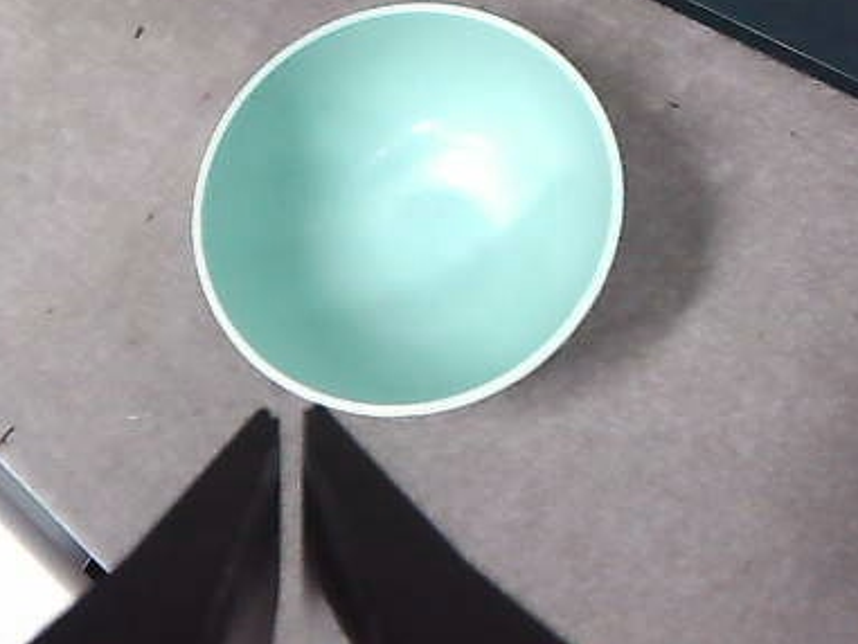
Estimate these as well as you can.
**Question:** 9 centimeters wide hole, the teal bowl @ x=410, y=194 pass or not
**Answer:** Nope

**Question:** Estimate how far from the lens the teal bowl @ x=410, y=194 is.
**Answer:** About 33.7 centimeters

